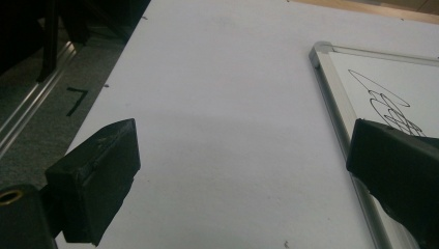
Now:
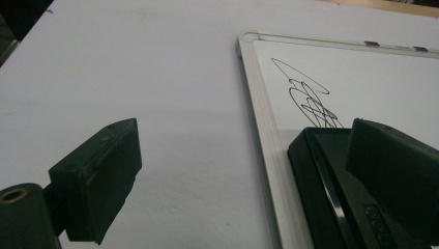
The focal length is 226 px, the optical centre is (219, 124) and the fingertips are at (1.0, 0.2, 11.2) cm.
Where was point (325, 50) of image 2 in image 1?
[400, 64]
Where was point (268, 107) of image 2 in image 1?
[353, 115]
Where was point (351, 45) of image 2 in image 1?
[426, 60]
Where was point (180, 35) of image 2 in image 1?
[258, 44]
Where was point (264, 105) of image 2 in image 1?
[350, 113]
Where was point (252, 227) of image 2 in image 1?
[351, 224]
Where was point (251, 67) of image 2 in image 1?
[331, 78]
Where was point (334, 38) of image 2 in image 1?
[408, 53]
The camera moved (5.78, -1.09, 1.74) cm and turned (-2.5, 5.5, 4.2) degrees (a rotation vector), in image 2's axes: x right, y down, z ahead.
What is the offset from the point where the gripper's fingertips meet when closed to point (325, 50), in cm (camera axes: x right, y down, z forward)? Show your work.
In image 1: (400, 64)
Lens distortion: small
Without the rotation = (400, 64) rotated by (2.5, -5.5, -4.2) degrees = (364, 46)
Disparity in x = 364 - 325 = 39 px
Pixels from centre = 364 - 219 = 145 px
Depth = (focal length × move right - pixels from centre × move ahead) / disparity = (226 × 5.78 - 145 × 1.74) / 39 = (1306.28 - 252.3) / 39 = 1053.98 / 39 = 27.0 cm
Right of the camera ≈ 12.8 cm
Down from the camera ≈ -8.9 cm
From the fingertips = (right, down, depth) - fingertips = (12.8, -8.9, 27.0) - (1.0, 0.2, 11.2) = (11.8, -9.1, 15.8) cm
Between the fingers? no
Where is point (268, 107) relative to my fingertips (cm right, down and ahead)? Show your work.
In image 1: (353, 115)
Lens distortion: small
Without the rotation = (353, 115) rotated by (2.5, -5.5, -4.2) degrees = (324, 97)
Disparity in x = 324 - 268 = 56 px
Pixels from centre = 324 - 219 = 105 px
Depth = (focal length × move right - pixels from centre × move ahead) / disparity = (226 × 5.78 - 105 × 1.74) / 56 = (1306.28 - 182.7) / 56 = 1123.58 / 56 = 20.1 cm
Right of the camera = (x - centre x) × depth / focal length = (268 - 219) × 20.1 / 226 = 4.4 cm
Down from the camera = (y - centre y) × depth / focal length = (107 - 124) × 20.1 / 226 = -1.5 cm
From the fingertips = (right, down, depth) - fingertips = (4.4, -1.5, 20.1) - (1.0, 0.2, 11.2) = (3.4, -1.7, 8.9) cm
Between the fingers? no
